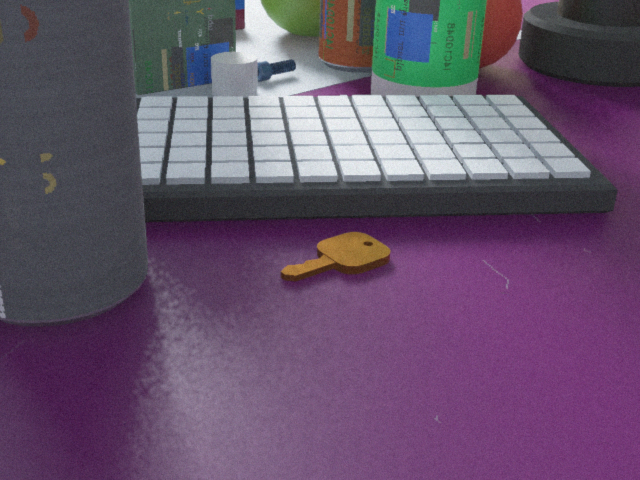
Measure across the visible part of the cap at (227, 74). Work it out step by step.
Real span ≈ 2.6 cm
Edge pixels: (212, 74), (256, 74)
Span in the image = 256 - 212 = 44 px
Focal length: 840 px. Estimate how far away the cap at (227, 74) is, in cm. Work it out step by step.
Distance from the camera = focal length · real span / span in the image = 840 · 2.6 / 44 = 49.6 cm
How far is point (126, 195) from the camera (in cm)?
28.1
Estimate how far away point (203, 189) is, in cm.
35.4
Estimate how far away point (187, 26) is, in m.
0.508
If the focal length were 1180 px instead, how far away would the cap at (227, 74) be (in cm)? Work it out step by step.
Distance from the camera = focal length · real span / span in the image = 1180 · 2.6 / 44 = 69.7 cm
